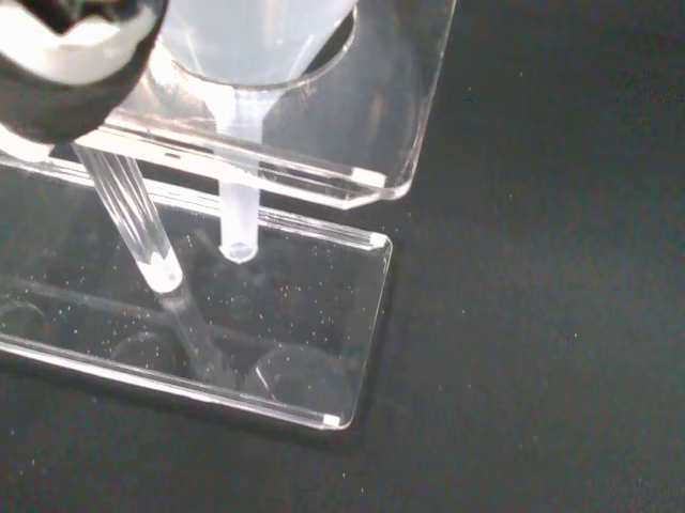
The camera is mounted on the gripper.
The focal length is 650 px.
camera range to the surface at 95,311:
300mm
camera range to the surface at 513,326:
306mm
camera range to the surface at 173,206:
326mm
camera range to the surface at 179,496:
267mm
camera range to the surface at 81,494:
266mm
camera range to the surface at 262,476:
271mm
